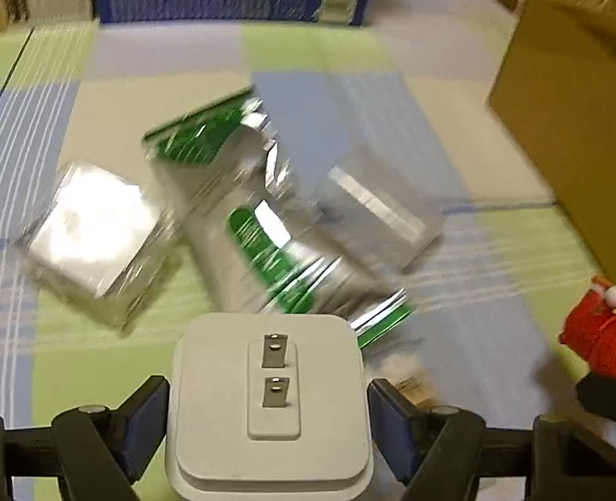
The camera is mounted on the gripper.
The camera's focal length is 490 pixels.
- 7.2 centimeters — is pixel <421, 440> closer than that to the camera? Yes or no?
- No.
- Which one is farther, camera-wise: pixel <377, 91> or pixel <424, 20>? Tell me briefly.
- Pixel <424, 20>, I'd say.
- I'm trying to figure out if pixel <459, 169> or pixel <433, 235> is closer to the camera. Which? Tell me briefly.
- Closer: pixel <433, 235>
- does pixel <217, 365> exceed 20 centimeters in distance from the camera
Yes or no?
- No.
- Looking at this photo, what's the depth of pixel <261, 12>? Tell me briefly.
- Roughly 46.4 centimeters from the viewpoint.
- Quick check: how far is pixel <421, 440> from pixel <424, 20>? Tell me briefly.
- They're about 56.8 centimeters apart.
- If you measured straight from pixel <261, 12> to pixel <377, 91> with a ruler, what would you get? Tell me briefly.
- 15.4 centimeters or so.
